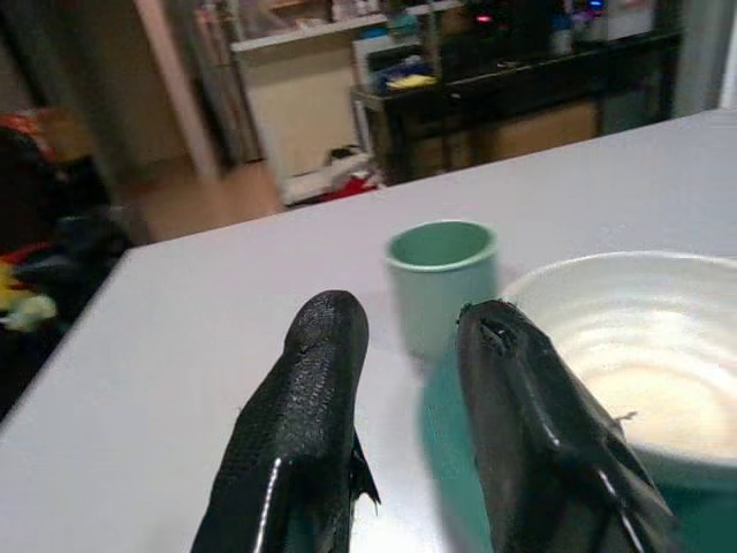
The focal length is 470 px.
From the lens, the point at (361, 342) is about 0.09m away.
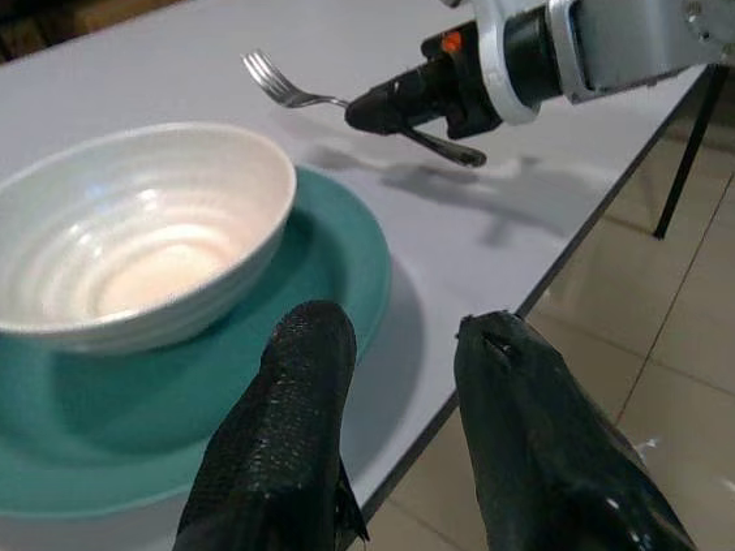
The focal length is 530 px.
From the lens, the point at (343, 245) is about 0.28m away.
